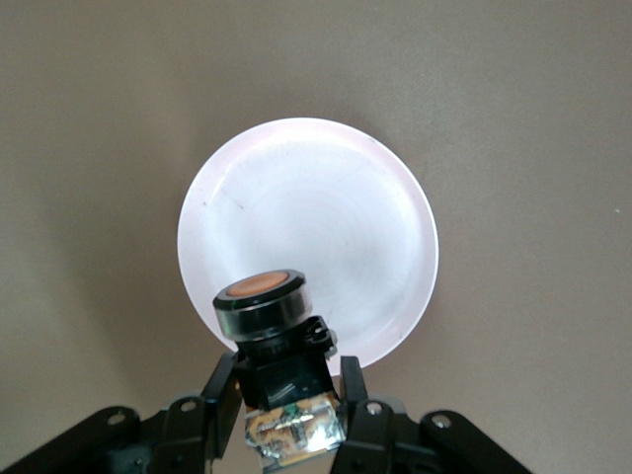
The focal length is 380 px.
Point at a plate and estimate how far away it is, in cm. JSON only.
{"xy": [308, 197], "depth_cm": 27.3}
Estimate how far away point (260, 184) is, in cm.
27.7
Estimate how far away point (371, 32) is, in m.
0.250
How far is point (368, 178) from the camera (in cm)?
26.1
